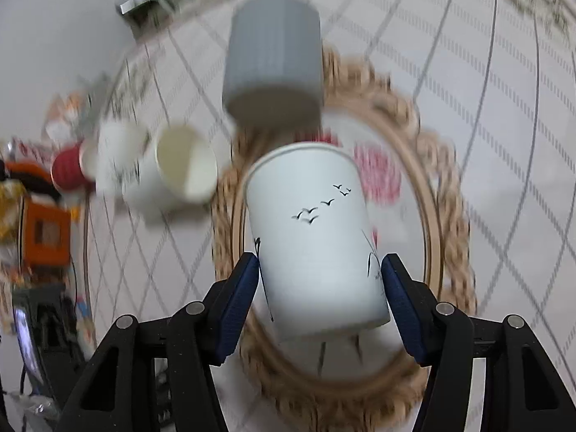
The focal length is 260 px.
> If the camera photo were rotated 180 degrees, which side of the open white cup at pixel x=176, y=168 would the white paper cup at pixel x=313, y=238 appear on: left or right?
left
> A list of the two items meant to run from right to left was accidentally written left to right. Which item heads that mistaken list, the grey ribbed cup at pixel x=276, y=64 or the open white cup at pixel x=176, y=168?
the open white cup
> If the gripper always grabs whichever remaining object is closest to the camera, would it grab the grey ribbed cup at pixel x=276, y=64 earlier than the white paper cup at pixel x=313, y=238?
no
